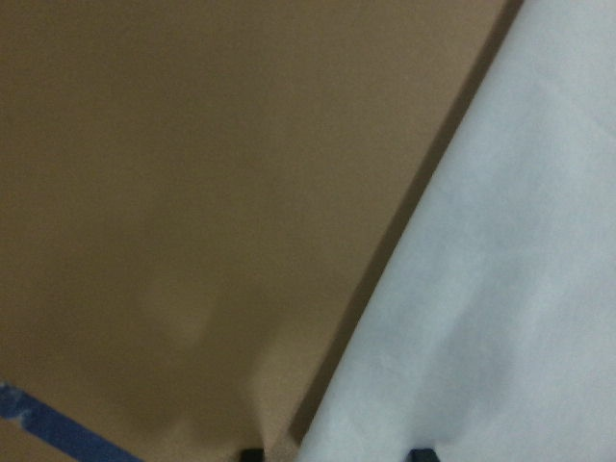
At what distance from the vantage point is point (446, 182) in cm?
15.1

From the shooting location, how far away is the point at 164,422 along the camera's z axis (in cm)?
14.3

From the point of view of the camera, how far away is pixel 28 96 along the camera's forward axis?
0.442 ft

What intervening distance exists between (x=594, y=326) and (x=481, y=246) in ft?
0.172

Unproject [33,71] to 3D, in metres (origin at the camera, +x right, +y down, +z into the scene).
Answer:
(-0.083, -0.049, 0.135)

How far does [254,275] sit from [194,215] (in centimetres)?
2.7

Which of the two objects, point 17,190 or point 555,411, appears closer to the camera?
point 17,190

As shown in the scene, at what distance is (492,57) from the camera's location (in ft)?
0.503

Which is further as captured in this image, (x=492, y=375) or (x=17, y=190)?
(x=492, y=375)

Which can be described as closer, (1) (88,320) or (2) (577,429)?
(1) (88,320)

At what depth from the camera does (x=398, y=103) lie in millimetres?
150

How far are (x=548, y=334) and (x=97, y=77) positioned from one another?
0.565ft

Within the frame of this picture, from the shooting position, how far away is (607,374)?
0.530ft

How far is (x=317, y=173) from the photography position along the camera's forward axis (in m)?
0.147

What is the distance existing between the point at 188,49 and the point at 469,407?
15.1 centimetres

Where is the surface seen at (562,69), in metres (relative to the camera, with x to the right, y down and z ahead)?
(0.088, -0.057, 0.154)

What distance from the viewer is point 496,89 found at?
151 mm

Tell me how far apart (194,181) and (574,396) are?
15.3 cm

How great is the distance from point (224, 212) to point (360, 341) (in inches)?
2.43

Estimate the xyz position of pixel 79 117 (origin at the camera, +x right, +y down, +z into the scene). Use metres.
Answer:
(-0.070, -0.035, 0.137)

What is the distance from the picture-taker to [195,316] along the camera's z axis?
14.4cm
